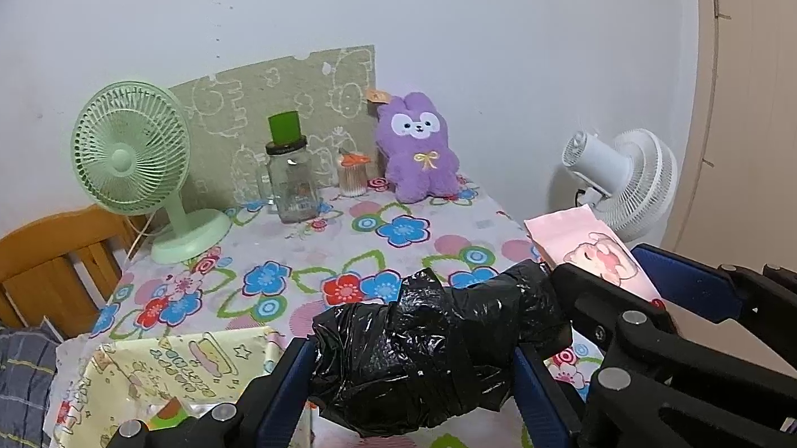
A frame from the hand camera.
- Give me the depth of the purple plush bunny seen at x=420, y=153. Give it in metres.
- 0.589m
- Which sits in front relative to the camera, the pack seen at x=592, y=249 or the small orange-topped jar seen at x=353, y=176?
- The pack
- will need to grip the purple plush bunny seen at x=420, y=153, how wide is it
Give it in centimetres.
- 11.7cm
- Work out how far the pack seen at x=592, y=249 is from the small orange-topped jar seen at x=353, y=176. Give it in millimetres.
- 553mm
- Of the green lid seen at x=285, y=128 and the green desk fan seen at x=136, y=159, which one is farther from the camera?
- The green lid
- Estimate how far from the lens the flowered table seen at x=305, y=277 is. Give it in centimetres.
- 44.9cm
